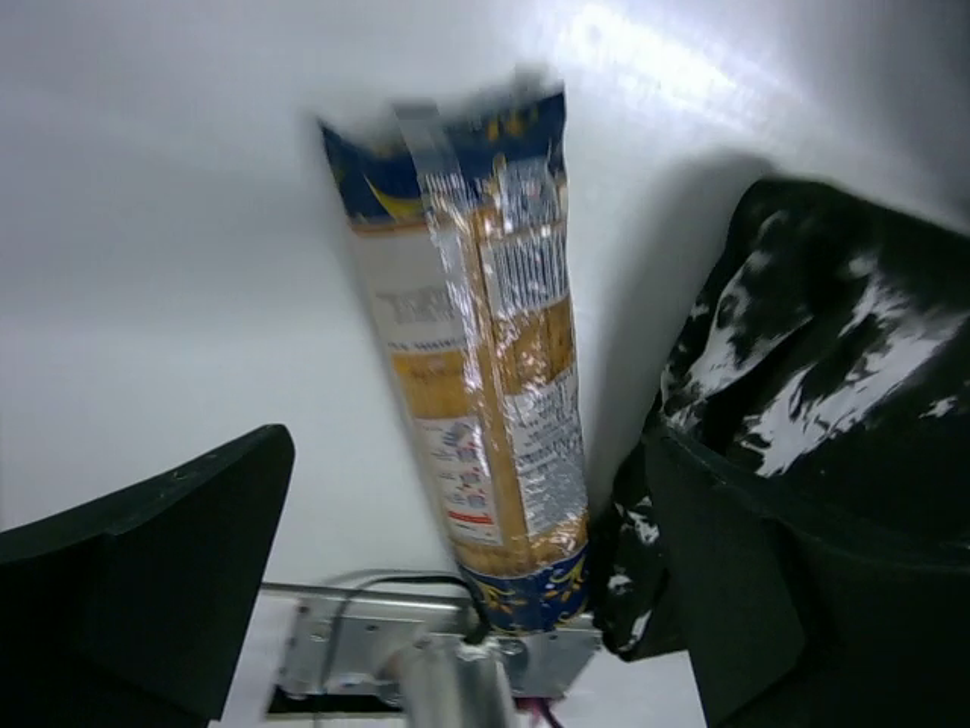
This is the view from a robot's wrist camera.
how far is the pasta bag @ <485, 379> off the gripper centerline, left or right? -> 0.004 m right
